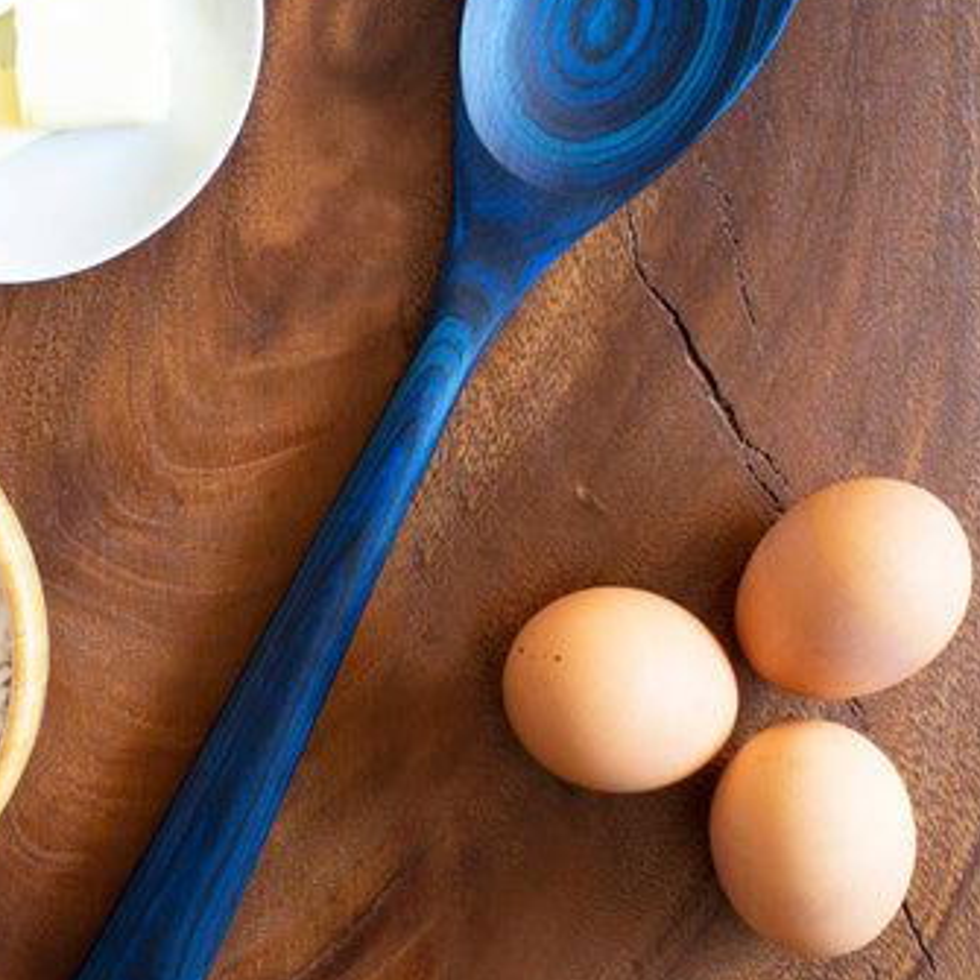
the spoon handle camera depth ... 0.449 metres
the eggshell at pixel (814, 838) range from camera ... 0.428 metres
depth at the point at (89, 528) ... 0.460 metres
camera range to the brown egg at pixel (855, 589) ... 0.426 metres
